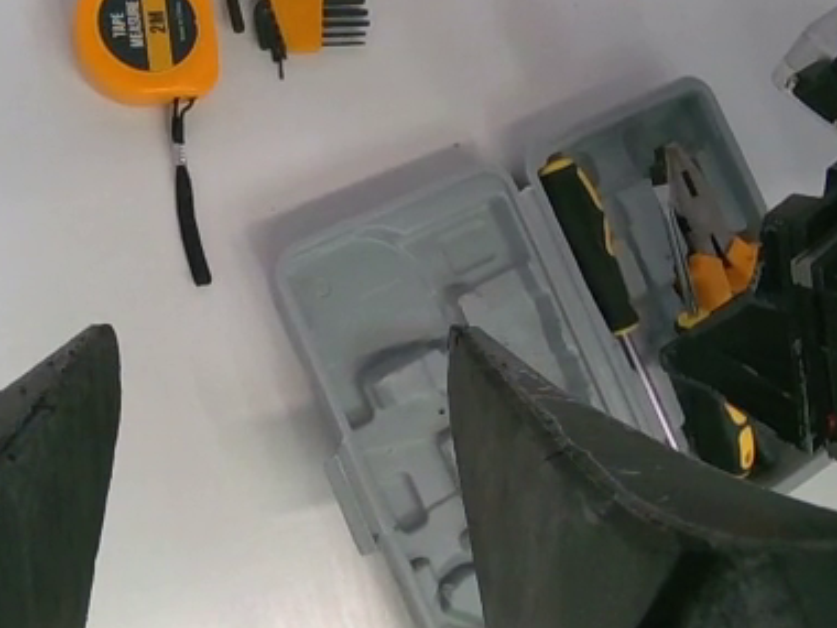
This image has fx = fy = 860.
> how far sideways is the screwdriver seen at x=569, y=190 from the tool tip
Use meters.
0.127 to the right
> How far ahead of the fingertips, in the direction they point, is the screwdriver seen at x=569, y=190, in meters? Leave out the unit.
0.184
